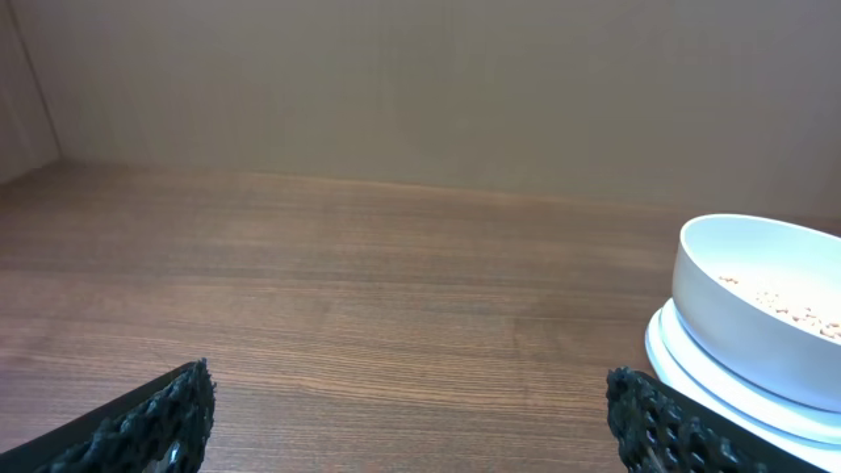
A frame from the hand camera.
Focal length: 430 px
The bowl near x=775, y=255 sits on which side of the fingers, left or right?
right

How far ahead of the fingertips is the bowl, measured along the gripper's pointing direction, in centimeters? Round it.
24 cm

